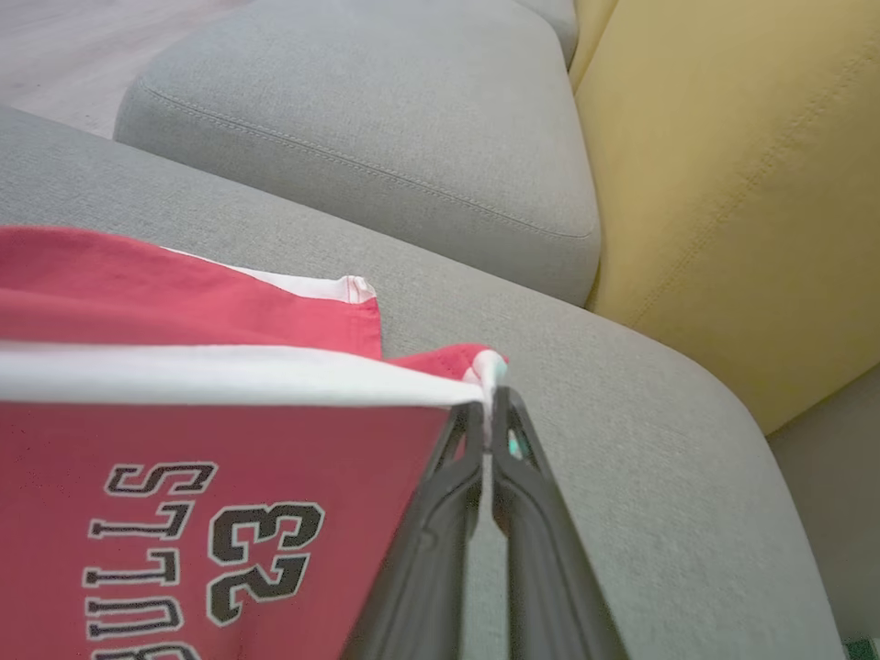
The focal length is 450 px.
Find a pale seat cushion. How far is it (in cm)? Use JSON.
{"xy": [377, 107], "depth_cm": 53.8}
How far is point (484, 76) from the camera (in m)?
0.762
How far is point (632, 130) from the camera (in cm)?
63.7
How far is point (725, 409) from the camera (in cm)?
40.0
